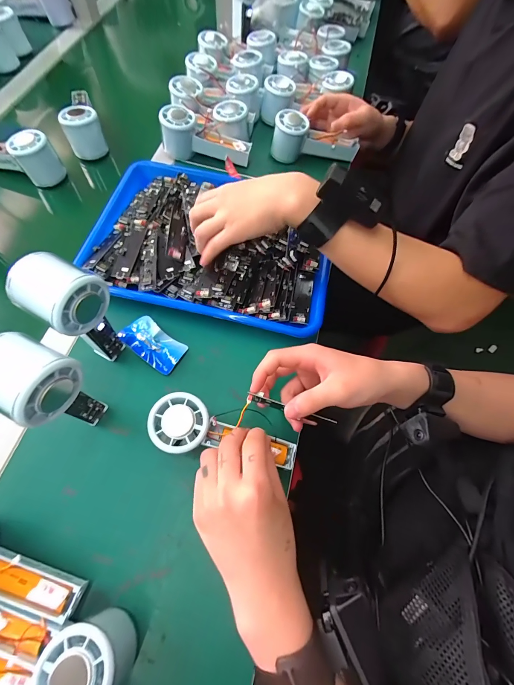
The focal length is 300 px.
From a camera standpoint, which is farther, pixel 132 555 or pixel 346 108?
pixel 346 108

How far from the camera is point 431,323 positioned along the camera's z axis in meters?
0.367

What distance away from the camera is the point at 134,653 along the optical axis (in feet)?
0.859

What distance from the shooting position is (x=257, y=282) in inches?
16.41

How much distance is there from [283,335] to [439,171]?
0.340m

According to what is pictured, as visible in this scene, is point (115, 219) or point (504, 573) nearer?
point (504, 573)

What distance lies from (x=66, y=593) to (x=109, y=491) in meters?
0.085

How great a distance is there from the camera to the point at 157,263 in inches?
16.06

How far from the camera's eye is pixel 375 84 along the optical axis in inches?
40.57

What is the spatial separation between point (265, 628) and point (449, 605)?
0.176 metres

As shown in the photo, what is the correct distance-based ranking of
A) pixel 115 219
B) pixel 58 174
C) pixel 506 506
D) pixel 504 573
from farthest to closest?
pixel 58 174
pixel 115 219
pixel 506 506
pixel 504 573

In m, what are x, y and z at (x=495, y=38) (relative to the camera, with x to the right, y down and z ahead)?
(0.288, -0.369, 0.377)

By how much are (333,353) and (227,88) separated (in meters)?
0.529

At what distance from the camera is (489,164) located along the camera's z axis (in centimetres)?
33.1

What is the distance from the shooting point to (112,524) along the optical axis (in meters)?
0.308

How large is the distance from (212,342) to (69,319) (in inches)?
6.56

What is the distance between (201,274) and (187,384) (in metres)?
0.149

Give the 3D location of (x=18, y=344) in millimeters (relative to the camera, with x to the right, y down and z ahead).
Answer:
(-184, 1, 232)

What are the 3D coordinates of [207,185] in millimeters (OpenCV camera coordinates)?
(-78, -246, 478)

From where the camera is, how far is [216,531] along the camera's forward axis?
0.241 meters

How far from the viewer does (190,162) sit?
20.88 inches

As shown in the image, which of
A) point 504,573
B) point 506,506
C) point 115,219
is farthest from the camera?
point 115,219

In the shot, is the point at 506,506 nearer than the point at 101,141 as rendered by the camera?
Yes
